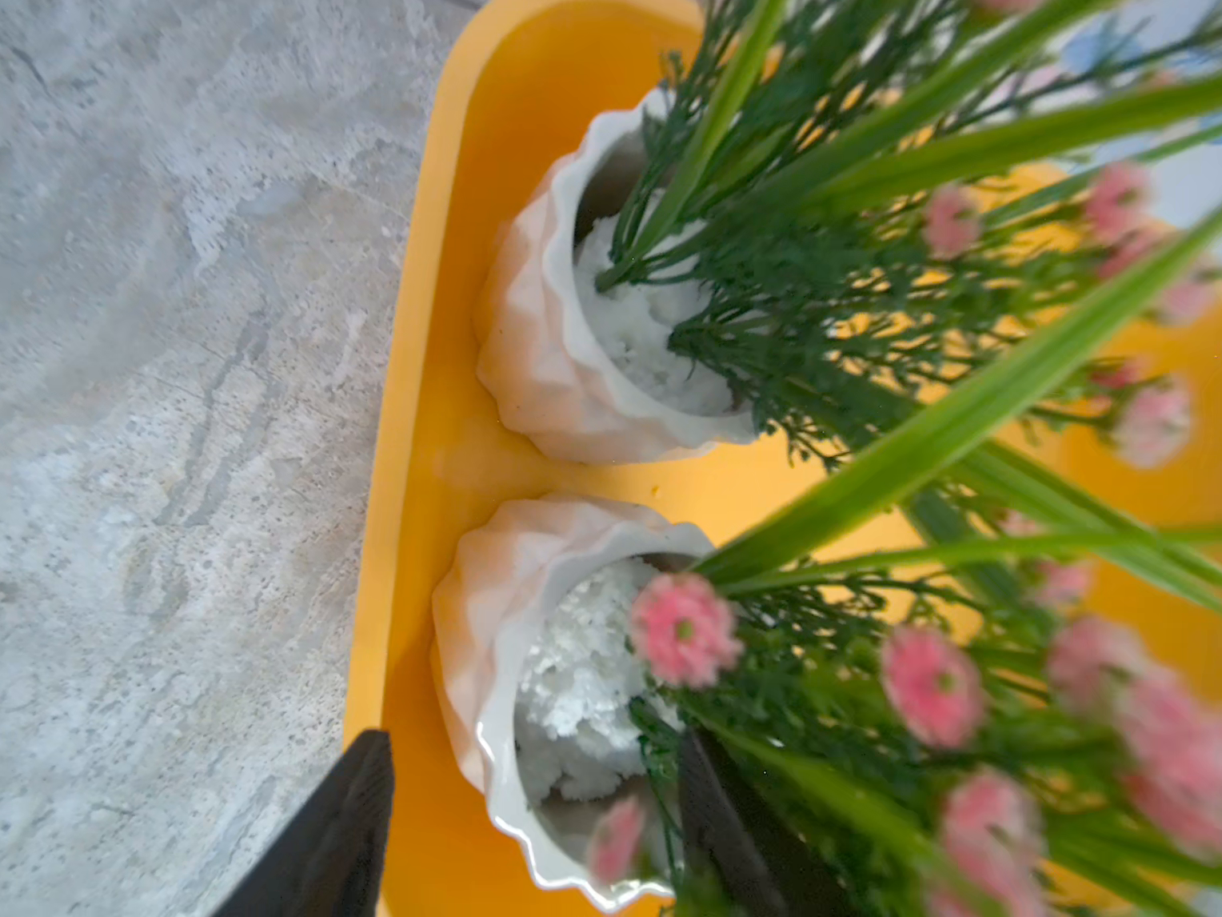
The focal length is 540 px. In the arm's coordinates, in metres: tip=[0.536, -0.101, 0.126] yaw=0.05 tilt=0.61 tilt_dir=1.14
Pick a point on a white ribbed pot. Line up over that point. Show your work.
White ribbed pot: pixel (567, 398)
Where the gripper would land: (503, 697)
Gap right in the image ≈ 0.021 m
Gap up in the image ≈ 0.065 m
Image right, in the arm's axes = (cos(yaw), sin(yaw)) = (cos(0.05), sin(0.05)) = (0.999, 0.050)
Image up, in the arm's axes = (-sin(yaw), cos(yaw)) = (-0.050, 0.999)
Move = gap right × image right + gap up × image up = 0.021 × (0.999, 0.050) + 0.065 × (-0.050, 0.999) = (0.018, 0.066) m
Target = tip + move = (0.536, -0.101) + (0.018, 0.066) = (0.554, -0.035) m
Distance to move = √(0.018² + 0.066²) = 0.068 m
Already lined up (within 0.02 m)? 0.068 ≥ 0.02, so no
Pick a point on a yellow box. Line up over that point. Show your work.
Yellow box: pixel (557, 54)
Where the gripper would land: (503, 697)
Gap right in the image ≈ 0.018 m
Gap up in the image ≈ 0.152 m
Image right, in the arm's axes = (cos(yaw), sin(yaw)) = (cos(0.05), sin(0.05)) = (0.999, 0.050)
Image up, in the arm's axes = (-sin(yaw), cos(yaw)) = (-0.050, 0.999)
Move = gap right × image right + gap up × image up = 0.018 × (0.999, 0.050) + 0.152 × (-0.050, 0.999) = (0.010, 0.153) m
Target = tip + move = (0.536, -0.101) + (0.010, 0.153) = (0.546, 0.052) m
Distance to move = √(0.010² + 0.153²) = 0.153 m
Already lined up (within 0.02 m)? 0.153 ≥ 0.02, so no
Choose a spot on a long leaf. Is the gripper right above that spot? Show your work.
Long leaf: pixel (988, 151)
Where the gripper would land: (503, 697)
Gap right in the image ≈ 0.053 m
Gap up in the image ≈ 0.087 m
Image right, in the arm's axes = (cos(yaw), sin(yaw)) = (cos(0.05), sin(0.05)) = (0.999, 0.050)
Image up, in the arm's axes = (-sin(yaw), cos(yaw)) = (-0.050, 0.999)
Move = gap right × image right + gap up × image up = 0.053 × (0.999, 0.050) + 0.087 × (-0.050, 0.999) = (0.049, 0.090) m
Target = tip + move = (0.536, -0.101) + (0.049, 0.090) = (0.585, -0.011) m
Distance to move = √(0.049² + 0.090²) = 0.102 m
Lined up (within 0.02 m)? 0.102 ≥ 0.02, so no
